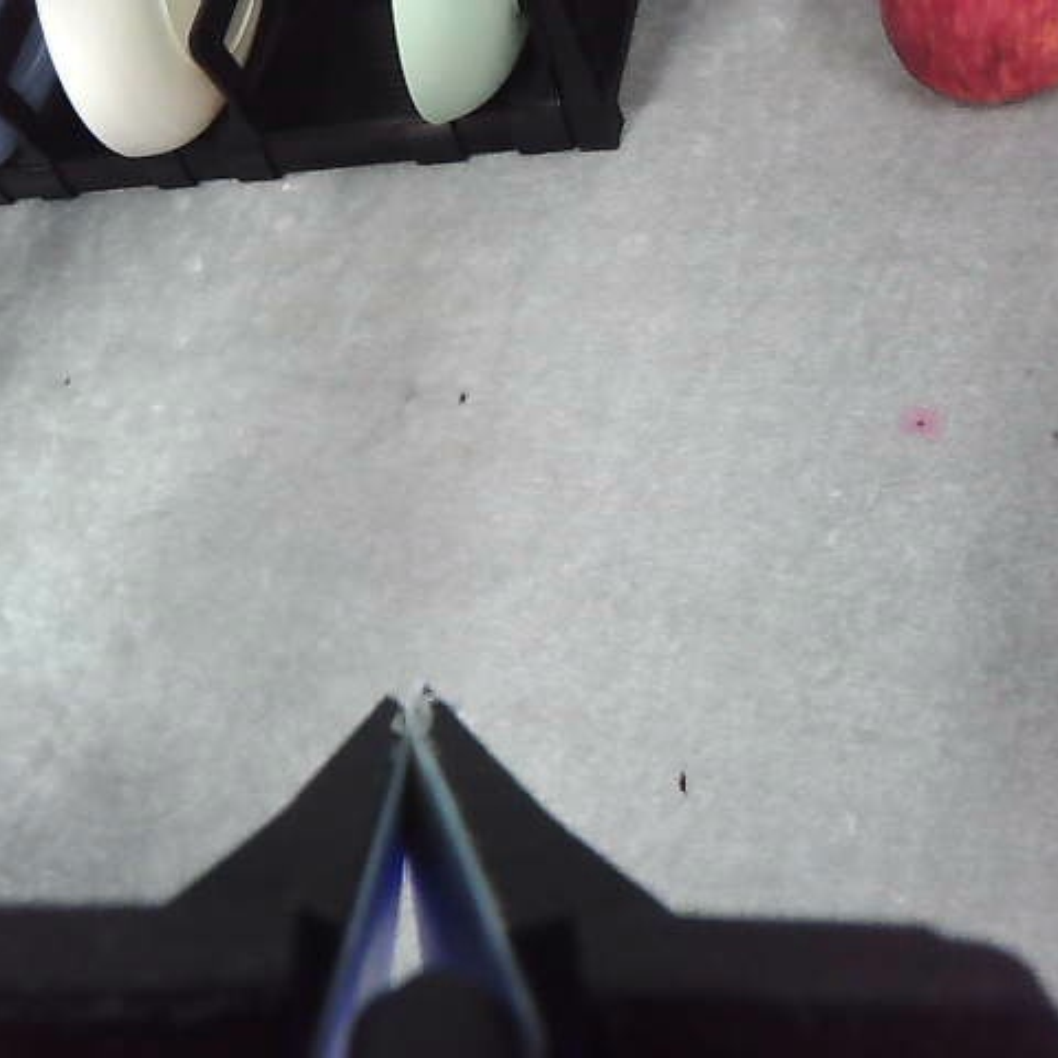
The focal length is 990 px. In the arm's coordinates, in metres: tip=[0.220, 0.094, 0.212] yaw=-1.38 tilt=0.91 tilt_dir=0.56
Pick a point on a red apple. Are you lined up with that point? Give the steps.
Red apple: at (975, 49)
Going straight down, the gripper lands at: (709, 912)
Gap right in the picture ≈ 0.116 m
Gap up in the picture ≈ 0.239 m
Picture right, in the arm's axes = (cos(yaw), sin(yaw)) = (cos(-1.38), sin(-1.38)) = (0.190, -0.982)
Picture up, in the arm's axes = (-sin(yaw), cos(yaw)) = (0.982, 0.190)
Move = gap right × picture right + gap up × picture up = 0.116 × (0.190, -0.982) + 0.239 × (0.982, 0.190) = (0.257, -0.069) m
Target = tip + move = (0.220, 0.094) + (0.257, -0.069) = (0.477, 0.025) m
Distance to move = √(0.257² + (-0.069)²) = 0.266 m
Lined up (within 0.02 m)? 0.266 ≥ 0.02, so no
